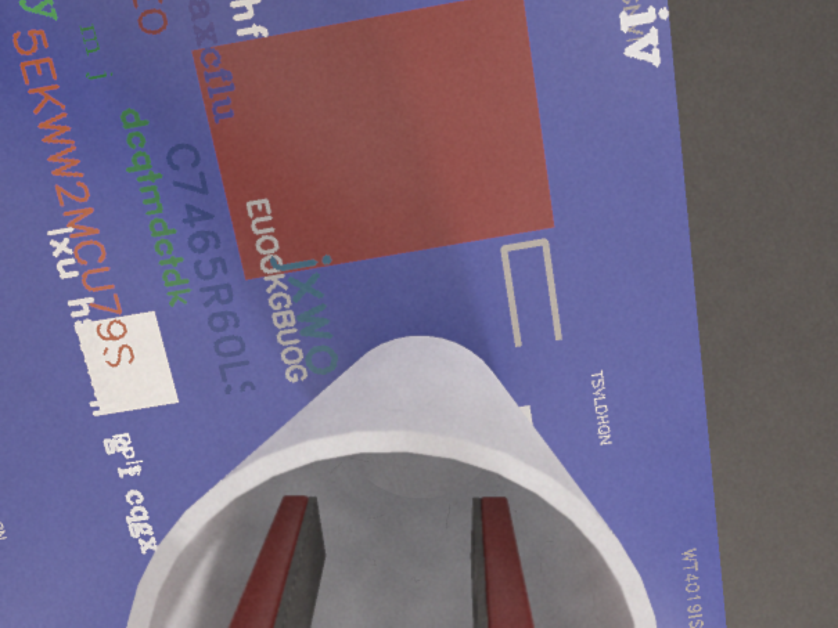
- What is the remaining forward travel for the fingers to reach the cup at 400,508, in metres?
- around 0.047 m
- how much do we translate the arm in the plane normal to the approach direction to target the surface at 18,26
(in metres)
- left 0.111 m; up 0.080 m
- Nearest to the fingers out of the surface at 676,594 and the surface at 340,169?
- the surface at 340,169
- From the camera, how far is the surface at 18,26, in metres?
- around 0.159 m
